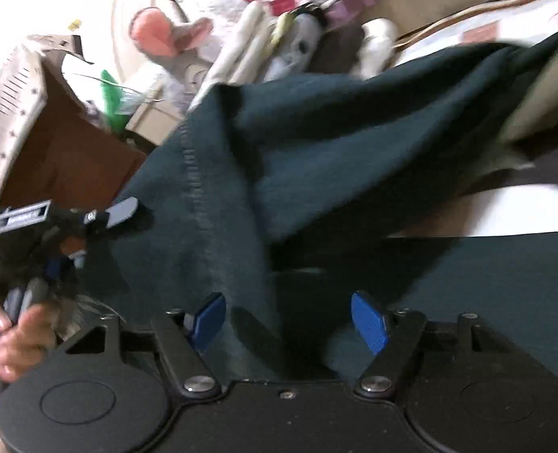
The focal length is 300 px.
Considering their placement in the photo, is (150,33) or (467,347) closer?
(467,347)

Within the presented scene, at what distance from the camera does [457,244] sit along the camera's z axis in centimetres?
18.8

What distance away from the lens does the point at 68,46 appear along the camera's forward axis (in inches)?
18.91

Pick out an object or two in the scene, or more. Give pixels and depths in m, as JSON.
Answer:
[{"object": "brown box", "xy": [65, 152], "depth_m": 0.572}]

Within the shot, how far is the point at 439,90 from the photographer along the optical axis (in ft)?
0.505

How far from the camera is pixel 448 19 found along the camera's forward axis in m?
0.338

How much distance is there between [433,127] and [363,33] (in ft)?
1.156

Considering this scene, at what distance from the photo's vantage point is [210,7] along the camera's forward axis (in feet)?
1.996

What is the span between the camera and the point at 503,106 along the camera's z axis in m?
0.158

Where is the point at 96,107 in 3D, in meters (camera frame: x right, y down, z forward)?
(-0.584, -0.385, 0.785)

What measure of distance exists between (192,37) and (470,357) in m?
0.671

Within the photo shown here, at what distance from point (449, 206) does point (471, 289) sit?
0.241 ft

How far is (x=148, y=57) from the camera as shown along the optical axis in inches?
20.88

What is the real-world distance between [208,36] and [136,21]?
156mm

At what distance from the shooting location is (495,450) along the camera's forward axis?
0.031 m

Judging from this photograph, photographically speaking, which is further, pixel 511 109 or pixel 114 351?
pixel 511 109

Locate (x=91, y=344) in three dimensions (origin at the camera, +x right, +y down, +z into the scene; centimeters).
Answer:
(-5.7, 3.5, 7.3)

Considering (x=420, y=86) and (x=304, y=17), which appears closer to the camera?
(x=420, y=86)
